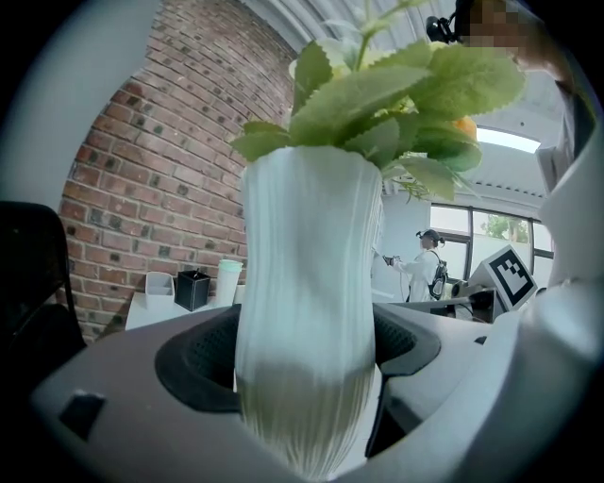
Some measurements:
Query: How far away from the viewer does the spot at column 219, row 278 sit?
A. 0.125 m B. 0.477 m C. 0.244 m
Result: B
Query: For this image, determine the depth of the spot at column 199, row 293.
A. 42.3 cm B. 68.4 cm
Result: A
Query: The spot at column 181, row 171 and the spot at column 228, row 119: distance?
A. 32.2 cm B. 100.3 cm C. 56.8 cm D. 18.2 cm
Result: A
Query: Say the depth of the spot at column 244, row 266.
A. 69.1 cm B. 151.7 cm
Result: A
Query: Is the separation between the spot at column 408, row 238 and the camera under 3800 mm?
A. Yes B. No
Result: A
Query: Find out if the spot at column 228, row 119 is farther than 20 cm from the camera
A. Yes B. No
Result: A
